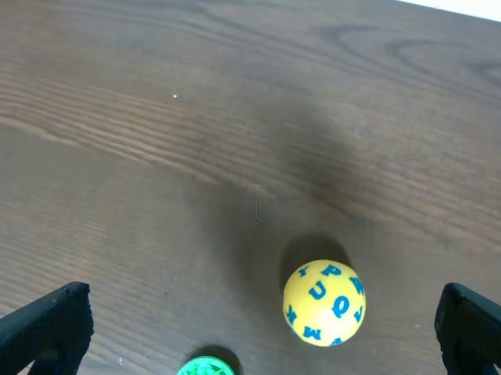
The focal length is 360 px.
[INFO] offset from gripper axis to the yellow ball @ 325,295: right by 1.9 inches; down by 4.8 inches
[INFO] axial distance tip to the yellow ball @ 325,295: 5.0 inches
